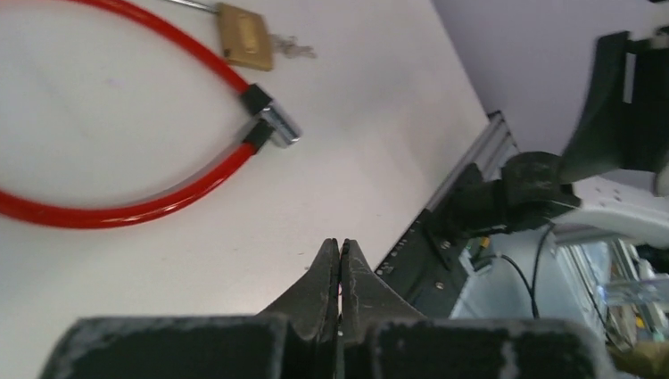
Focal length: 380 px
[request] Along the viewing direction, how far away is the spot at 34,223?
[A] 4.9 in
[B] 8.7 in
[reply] B
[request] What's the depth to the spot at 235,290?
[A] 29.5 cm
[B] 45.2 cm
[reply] A
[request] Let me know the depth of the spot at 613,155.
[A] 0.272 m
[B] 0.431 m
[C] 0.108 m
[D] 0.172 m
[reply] A
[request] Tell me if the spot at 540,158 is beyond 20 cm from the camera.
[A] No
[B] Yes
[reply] B
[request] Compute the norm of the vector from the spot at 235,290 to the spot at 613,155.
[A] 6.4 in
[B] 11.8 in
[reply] B
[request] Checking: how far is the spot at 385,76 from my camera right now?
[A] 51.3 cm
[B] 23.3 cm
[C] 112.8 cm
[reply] A
